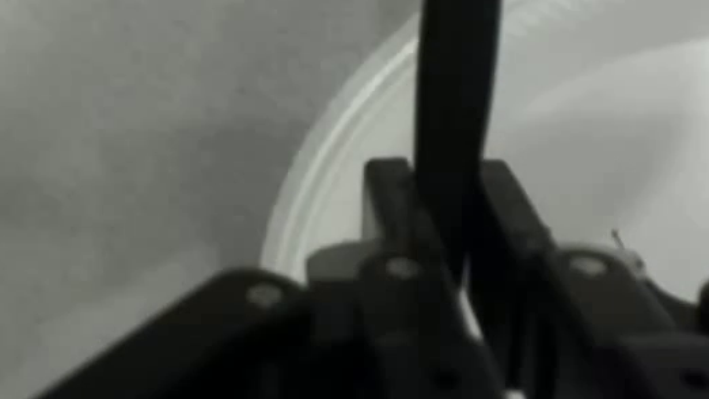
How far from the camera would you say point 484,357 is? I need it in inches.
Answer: about 4.2in
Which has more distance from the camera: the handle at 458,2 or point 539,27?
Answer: point 539,27
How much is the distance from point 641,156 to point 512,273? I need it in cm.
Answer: about 11.6cm
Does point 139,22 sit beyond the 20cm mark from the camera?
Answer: yes
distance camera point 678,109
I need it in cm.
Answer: about 24.0cm
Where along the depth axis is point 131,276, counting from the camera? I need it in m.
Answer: about 0.282m
